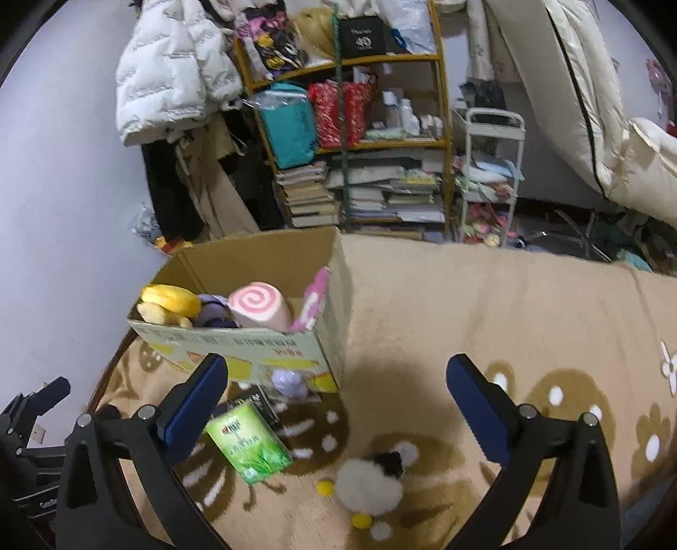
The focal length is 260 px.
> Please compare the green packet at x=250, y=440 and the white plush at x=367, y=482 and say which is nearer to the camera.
The white plush
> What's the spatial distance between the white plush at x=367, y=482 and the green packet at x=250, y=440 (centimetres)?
11.0 cm
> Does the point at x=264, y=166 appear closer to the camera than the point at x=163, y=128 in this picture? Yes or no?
No
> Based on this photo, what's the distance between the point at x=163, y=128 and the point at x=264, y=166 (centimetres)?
51.3 cm
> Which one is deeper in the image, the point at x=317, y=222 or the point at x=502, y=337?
The point at x=317, y=222
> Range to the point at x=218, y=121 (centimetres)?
81.7 cm
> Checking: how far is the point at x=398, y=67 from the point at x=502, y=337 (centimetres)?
109.7 cm
